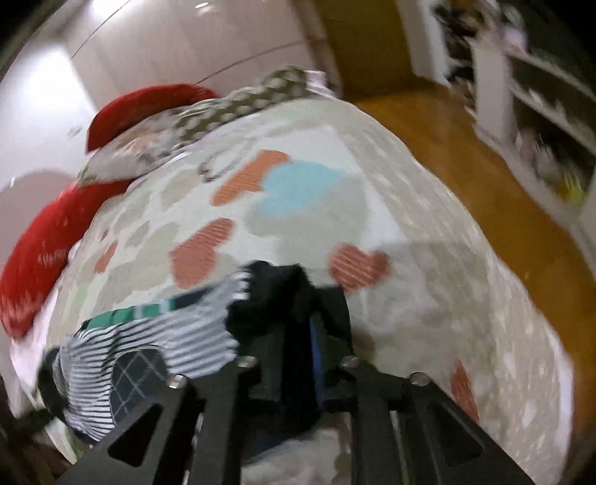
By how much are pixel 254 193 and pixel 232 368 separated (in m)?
0.217

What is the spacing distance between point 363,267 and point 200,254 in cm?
16.5

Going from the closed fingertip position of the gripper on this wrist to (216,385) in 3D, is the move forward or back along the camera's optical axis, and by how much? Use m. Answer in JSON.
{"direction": "back", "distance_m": 0.066}

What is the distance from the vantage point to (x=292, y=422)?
0.321ft

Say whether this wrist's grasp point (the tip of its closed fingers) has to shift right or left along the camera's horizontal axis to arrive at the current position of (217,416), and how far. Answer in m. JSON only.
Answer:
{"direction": "left", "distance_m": 0.023}

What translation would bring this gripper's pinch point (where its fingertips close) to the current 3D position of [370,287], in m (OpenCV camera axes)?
(0.050, -0.016, 0.019)

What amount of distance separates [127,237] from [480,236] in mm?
522

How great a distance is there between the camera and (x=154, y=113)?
0.635 m

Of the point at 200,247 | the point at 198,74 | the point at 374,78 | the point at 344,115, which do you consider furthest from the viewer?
the point at 374,78

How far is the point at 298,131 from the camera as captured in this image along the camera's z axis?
0.322 meters

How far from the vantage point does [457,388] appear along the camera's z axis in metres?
0.086

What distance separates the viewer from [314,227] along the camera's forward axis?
196 millimetres

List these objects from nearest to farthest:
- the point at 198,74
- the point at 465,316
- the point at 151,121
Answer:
the point at 465,316, the point at 151,121, the point at 198,74

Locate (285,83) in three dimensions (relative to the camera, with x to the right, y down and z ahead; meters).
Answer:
(-0.023, -0.446, 0.467)

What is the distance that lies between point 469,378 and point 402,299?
6.9cm

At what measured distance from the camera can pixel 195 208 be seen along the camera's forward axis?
29.8 centimetres

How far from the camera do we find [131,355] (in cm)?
15.7

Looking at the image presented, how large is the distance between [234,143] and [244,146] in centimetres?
6.2

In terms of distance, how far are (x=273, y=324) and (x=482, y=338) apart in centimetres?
12.7

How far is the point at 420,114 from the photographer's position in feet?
4.463

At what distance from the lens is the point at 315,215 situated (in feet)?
0.667

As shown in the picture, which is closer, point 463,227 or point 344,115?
point 463,227

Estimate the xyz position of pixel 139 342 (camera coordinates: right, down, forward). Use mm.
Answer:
(-139, 77, 161)

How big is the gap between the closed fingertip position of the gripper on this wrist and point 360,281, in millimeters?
54

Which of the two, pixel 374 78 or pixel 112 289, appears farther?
pixel 374 78

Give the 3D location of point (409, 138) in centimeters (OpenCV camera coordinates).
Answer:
(73.8, -75.7, 118.4)

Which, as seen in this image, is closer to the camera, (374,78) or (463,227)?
(463,227)
